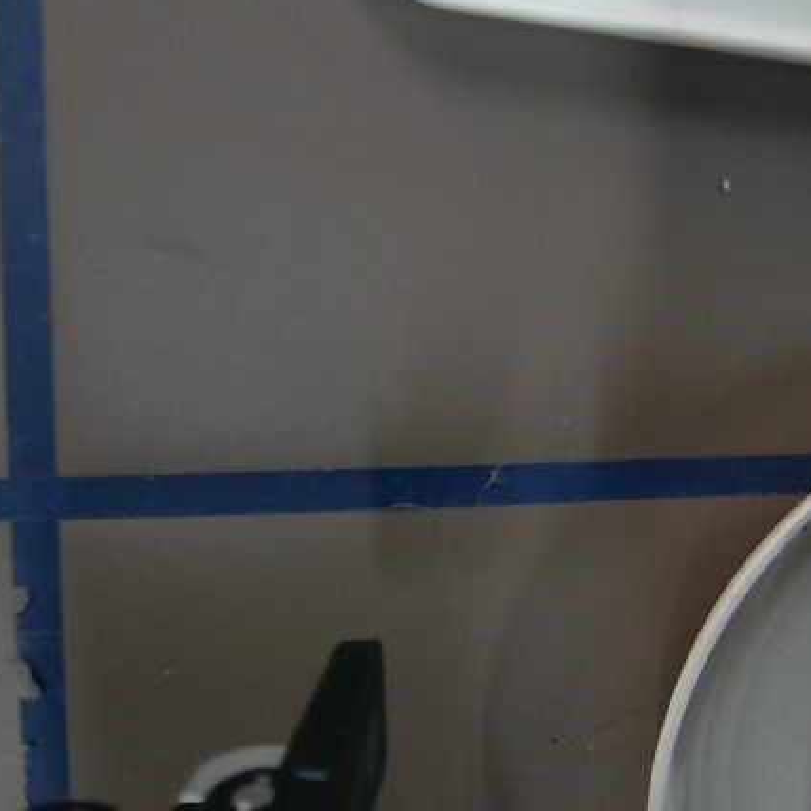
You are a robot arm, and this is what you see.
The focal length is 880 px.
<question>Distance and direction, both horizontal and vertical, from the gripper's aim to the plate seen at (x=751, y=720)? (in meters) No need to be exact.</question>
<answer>Right by 0.04 m and down by 0.04 m.</answer>
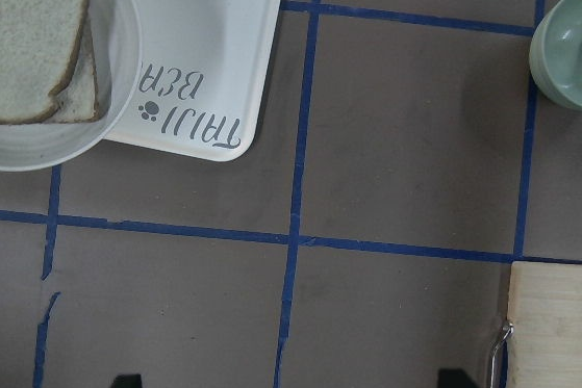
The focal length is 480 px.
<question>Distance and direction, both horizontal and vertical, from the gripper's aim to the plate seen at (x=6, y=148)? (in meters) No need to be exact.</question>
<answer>Left by 0.21 m and up by 0.08 m.</answer>
